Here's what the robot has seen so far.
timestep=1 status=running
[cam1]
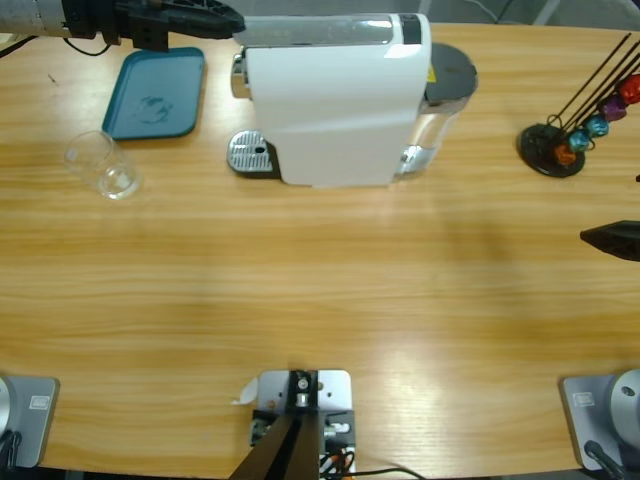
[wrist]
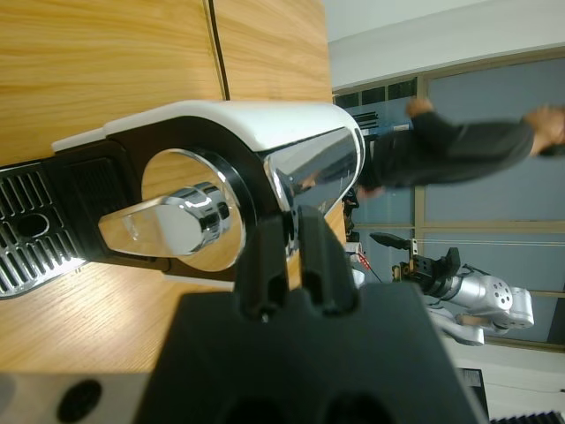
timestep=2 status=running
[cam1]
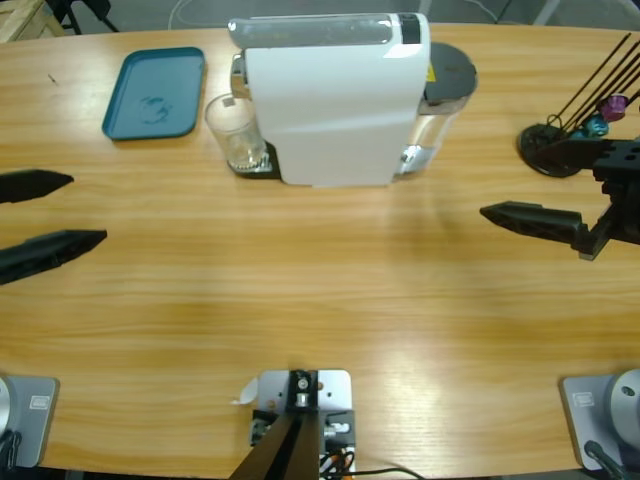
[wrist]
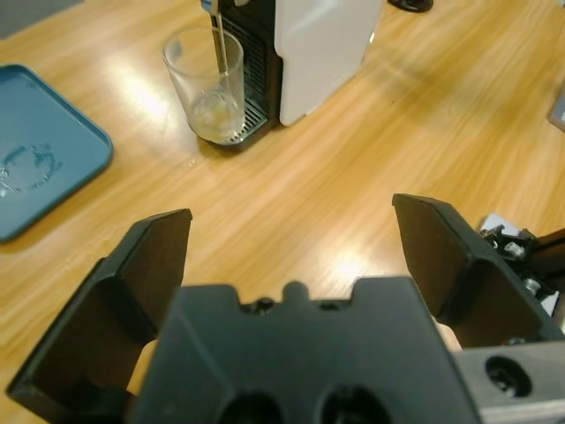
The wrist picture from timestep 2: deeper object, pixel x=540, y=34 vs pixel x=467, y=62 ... pixel x=540, y=34
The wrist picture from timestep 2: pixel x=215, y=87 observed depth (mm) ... 246
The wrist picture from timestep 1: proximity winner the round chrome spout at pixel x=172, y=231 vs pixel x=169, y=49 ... round chrome spout at pixel x=172, y=231
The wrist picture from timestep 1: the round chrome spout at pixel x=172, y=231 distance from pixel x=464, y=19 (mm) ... 2257
